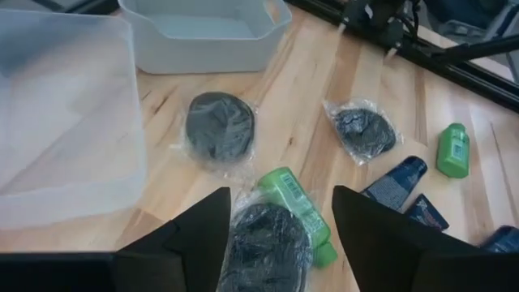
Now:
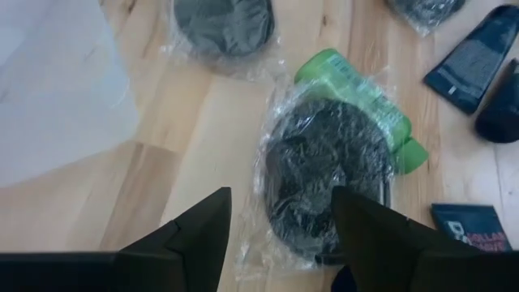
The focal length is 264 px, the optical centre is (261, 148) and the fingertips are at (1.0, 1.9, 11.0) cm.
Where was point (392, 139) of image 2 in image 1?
[312, 241]
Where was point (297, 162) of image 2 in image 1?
[241, 246]
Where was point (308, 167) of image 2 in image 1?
[247, 251]
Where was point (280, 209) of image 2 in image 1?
[224, 277]
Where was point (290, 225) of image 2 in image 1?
[229, 290]
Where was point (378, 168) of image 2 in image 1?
[298, 259]
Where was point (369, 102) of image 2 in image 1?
[301, 211]
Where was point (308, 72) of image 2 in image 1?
[266, 181]
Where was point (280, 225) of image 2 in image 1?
[222, 288]
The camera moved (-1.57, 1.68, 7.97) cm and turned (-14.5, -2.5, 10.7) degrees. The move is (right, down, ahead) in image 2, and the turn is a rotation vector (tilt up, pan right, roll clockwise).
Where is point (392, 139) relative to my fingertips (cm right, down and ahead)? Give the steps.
Same point in image 1: (312, 241)
Lens distortion: small
Without the rotation = (312, 241) rotated by (14.5, 2.5, -10.7) degrees = (331, 160)
Parallax in x = 331 - 392 = -61 px
Pixels from centre = 331 - 261 = 70 px
Depth = (focal length · move right - pixels from centre · move ahead) / parallax = (264 · (-1.57) - 70 · 7.97) / (-61) = (-414.48 - 557.9) / (-61) = -972.38 / (-61) = 15.9 cm
Right of the camera = (x - centre x) · depth / focal length = (392 - 261) · 15.9 / 264 = 7.9 cm
Down from the camera = (y - centre y) · depth / focal length = (139 - 148) · 15.9 / 264 = -0.5 cm
Offset = (right, down, depth) - fingertips = (7.9, -0.5, 15.9) - (1.0, 1.9, 11.0) = (6.9, -2.4, 4.9) cm
Between the fingers? no
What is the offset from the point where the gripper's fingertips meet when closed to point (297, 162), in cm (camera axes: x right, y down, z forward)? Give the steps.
Same point in image 1: (241, 246)
Lens distortion: small
Without the rotation = (241, 246) rotated by (14.5, 2.5, -10.7) degrees = (265, 176)
Parallax in x = 265 - 297 = -32 px
Pixels from centre = 265 - 261 = 4 px
Depth = (focal length · move right - pixels from centre · move ahead) / parallax = (264 · (-1.57) - 4 · 7.97) / (-32) = (-414.48 - 31.88) / (-32) = -446.36 / (-32) = 13.9 cm
Right of the camera = (x - centre x) · depth / focal length = (297 - 261) · 13.9 / 264 = 1.9 cm
Down from the camera = (y - centre y) · depth / focal length = (162 - 148) · 13.9 / 264 = 0.7 cm
Offset = (right, down, depth) - fingertips = (1.9, 0.7, 13.9) - (1.0, 1.9, 11.0) = (0.9, -1.2, 2.9) cm
Between the fingers? no
